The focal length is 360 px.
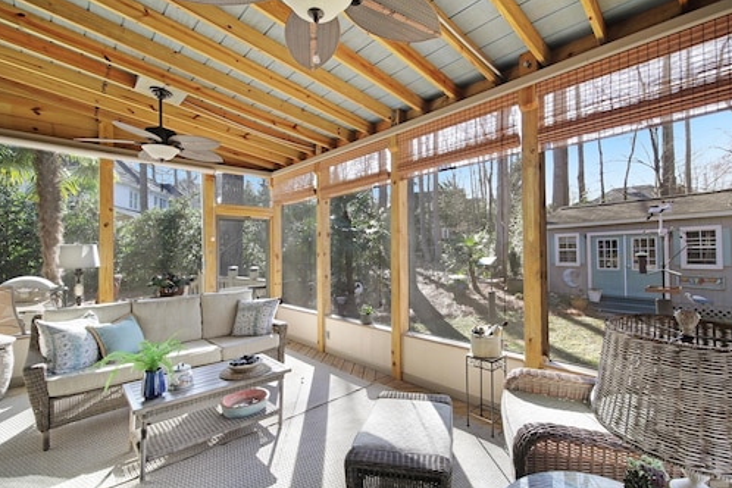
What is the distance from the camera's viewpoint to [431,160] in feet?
11.7

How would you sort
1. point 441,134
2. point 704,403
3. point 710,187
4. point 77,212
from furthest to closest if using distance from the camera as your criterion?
point 77,212 > point 441,134 > point 710,187 > point 704,403

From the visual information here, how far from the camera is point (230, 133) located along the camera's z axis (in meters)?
4.80

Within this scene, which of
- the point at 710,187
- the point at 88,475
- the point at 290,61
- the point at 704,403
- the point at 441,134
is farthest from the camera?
the point at 441,134

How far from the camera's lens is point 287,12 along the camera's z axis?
235 cm

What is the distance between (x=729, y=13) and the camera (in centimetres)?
189

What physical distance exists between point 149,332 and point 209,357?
2.31 ft

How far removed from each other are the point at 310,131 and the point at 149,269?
2.89 m

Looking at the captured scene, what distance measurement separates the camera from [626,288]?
92.3 inches

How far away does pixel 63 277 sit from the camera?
4.56m

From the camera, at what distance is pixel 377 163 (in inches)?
167

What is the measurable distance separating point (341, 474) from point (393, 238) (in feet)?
7.71

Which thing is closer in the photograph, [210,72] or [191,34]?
[191,34]

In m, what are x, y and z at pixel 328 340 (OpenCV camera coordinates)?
(-0.48, 1.33, 4.98)

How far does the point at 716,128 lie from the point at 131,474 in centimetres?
414

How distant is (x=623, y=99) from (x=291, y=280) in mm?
4934

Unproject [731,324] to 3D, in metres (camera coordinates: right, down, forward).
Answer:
(1.17, 0.26, 1.07)

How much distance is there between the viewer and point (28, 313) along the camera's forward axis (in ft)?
13.6

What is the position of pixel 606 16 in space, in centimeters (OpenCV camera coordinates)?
(160, -149, 232)

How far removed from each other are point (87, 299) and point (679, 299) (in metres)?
5.96

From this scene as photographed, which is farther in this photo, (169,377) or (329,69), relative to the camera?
(329,69)

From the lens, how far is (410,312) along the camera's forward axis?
3.96 m
